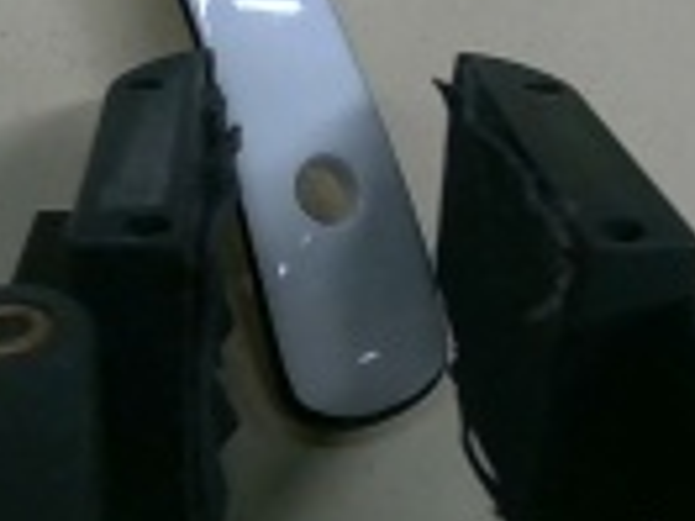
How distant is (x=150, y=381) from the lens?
0.244ft

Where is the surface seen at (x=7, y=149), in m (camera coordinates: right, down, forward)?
(-0.033, -0.011, 0.109)

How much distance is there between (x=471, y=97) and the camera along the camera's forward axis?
9.4cm

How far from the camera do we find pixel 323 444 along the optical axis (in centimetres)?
11.0

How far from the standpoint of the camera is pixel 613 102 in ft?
0.440

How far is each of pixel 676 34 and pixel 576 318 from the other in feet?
0.250

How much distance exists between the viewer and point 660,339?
7.7 centimetres

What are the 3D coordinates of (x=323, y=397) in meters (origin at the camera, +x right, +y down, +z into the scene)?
(-0.003, 0.012, 0.108)

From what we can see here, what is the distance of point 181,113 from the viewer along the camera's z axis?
0.086 meters

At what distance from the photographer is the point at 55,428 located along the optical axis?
0.062m

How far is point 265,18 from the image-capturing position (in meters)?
0.099

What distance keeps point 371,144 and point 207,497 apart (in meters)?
0.032

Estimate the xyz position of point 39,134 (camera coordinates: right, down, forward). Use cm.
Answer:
(-3.1, -1.2, 11.0)

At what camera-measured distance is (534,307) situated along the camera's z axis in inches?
3.17

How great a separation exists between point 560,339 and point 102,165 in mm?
33

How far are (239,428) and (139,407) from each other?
0.110ft

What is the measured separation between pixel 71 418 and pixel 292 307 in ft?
0.132
